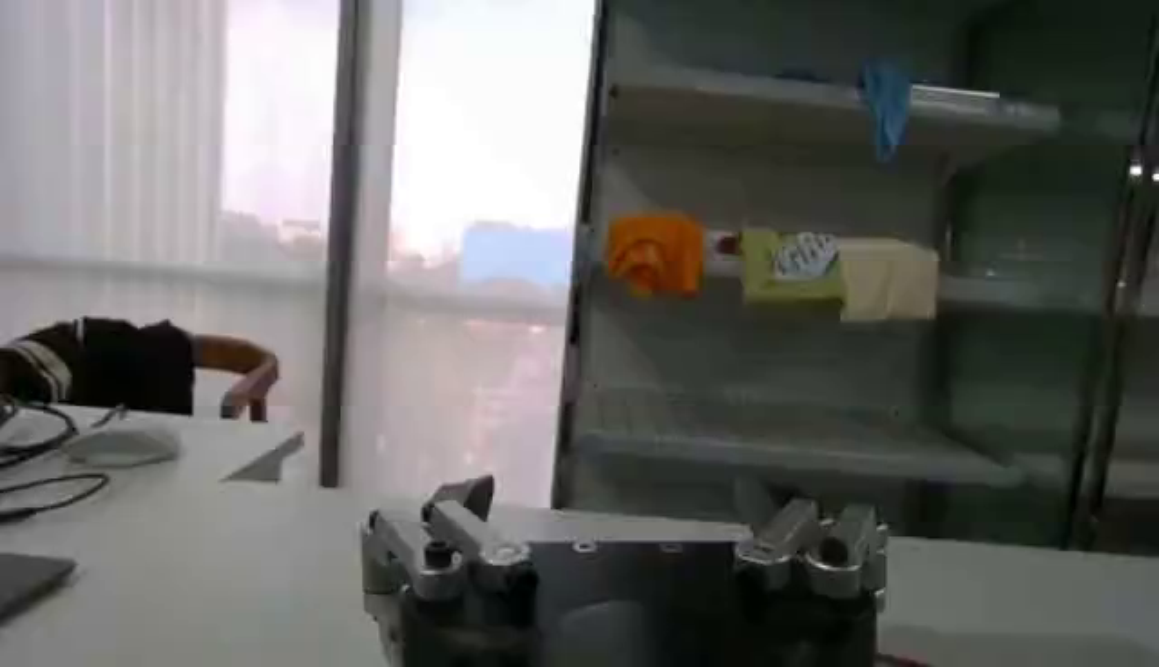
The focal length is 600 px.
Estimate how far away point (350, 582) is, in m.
0.46
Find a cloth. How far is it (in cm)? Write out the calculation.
Location: (882, 77)
Opposite edges: (885, 62), (885, 160)
Span in the image = 160 - 62 = 98 px
Actual span ≈ 19.0 cm
Depth = focal length * actual span / span in the image = 600 * 19.0 / 98 = 116.3 cm
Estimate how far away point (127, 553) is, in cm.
46.7
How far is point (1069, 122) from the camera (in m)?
1.17
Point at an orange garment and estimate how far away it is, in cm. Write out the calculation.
Location: (654, 251)
Opposite edges: (605, 255), (703, 255)
Span in the image = 703 - 605 = 98 px
Actual span ≈ 18.6 cm
Depth = focal length * actual span / span in the image = 600 * 18.6 / 98 = 113.9 cm
